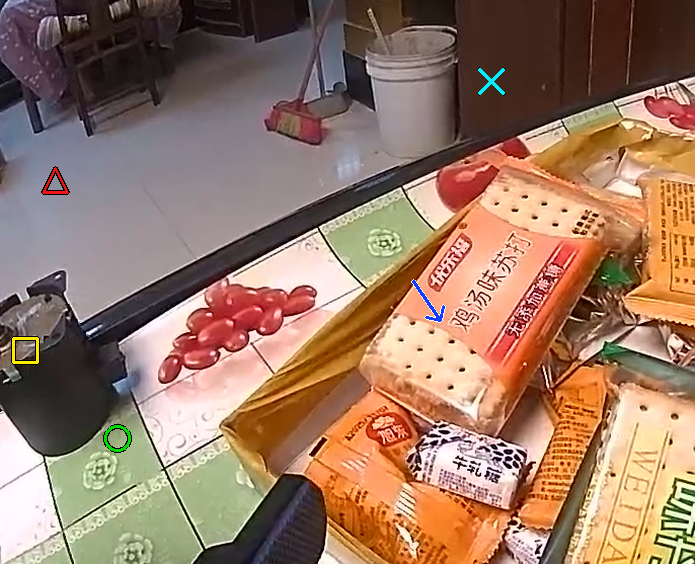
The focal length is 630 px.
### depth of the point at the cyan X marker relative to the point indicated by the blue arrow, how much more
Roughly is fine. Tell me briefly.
The point at the cyan X marker sits 145 cm further back.

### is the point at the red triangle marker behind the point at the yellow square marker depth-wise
Yep

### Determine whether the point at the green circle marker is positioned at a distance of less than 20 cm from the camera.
Nope

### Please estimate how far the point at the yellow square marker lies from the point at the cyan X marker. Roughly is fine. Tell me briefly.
approx 164 cm

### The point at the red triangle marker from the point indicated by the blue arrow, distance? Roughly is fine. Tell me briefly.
About 274 cm.

